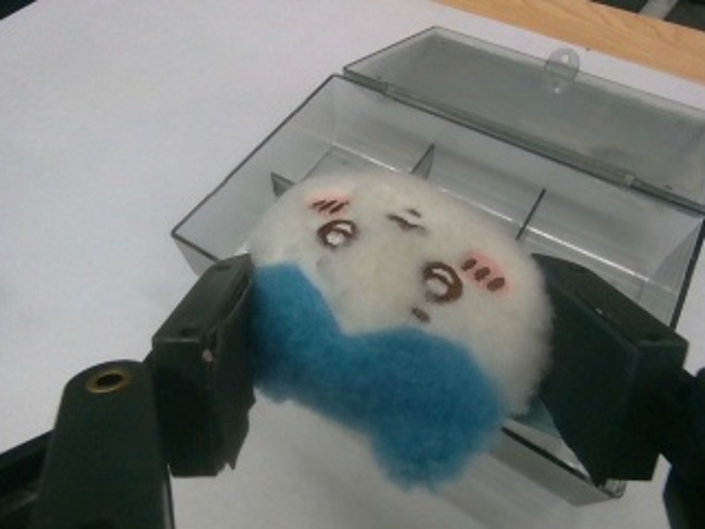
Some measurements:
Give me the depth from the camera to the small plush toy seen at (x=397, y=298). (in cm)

6.8 centimeters

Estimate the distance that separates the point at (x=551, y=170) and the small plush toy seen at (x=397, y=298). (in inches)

7.1 inches

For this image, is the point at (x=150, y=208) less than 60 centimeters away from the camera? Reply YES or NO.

YES

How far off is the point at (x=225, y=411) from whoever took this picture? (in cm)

7.1 centimeters

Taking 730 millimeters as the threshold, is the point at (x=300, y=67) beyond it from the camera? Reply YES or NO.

NO

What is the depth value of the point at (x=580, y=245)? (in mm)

239 millimeters

